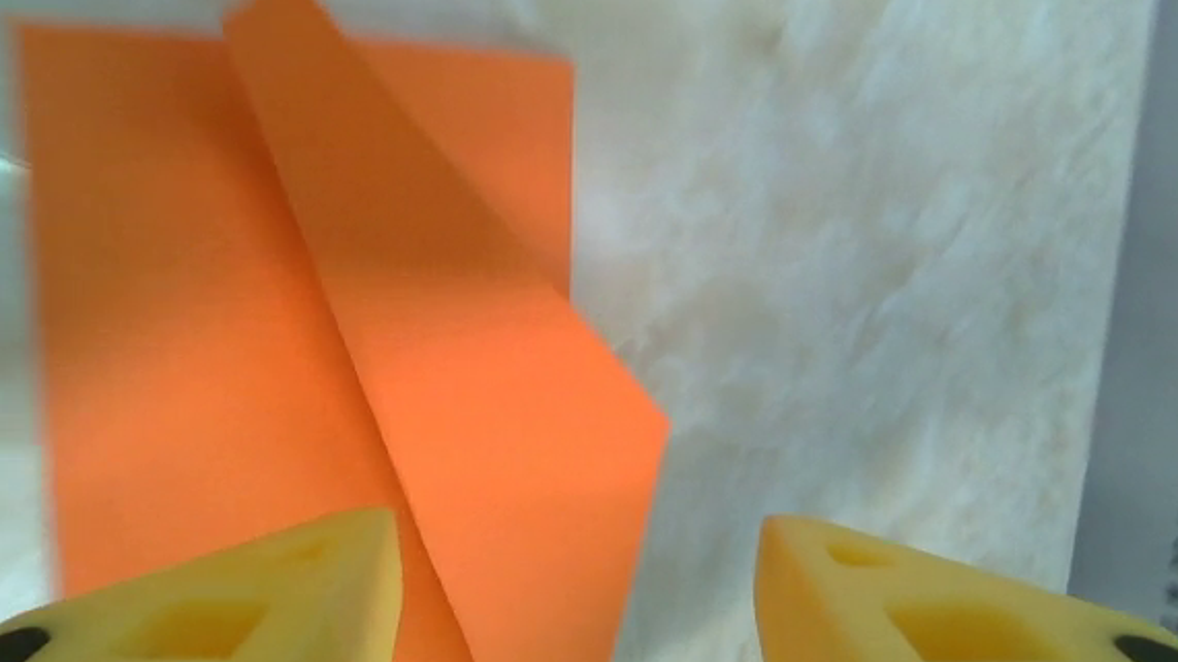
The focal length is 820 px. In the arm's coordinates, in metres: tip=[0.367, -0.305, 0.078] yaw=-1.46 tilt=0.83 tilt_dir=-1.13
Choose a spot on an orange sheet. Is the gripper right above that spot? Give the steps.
Orange sheet: pixel (248, 382)
Going straight down, the gripper lands at: (313, 403)
Offset right in the image ~ -0.010 m
Offset up in the image ~ 0.006 m
Image right, in the arm's axes = (cos(yaw), sin(yaw)) = (cos(-1.46), sin(-1.46)) = (0.111, -0.994)
Image up, in the arm's axes = (-sin(yaw), cos(yaw)) = (0.994, 0.111)
Move = offset right * image right + offset up * image up = -0.010 * (0.111, -0.994) + 0.006 * (0.994, 0.111) = (0.005, 0.011) m
Goal = tip + move = (0.367, -0.305) + (0.005, 0.011) = (0.372, -0.294) m
Distance to move = sqrt(0.005**2 + 0.011**2) = 0.012 m
Lined up (within 0.02 m)? 0.012 < 0.02, so yes
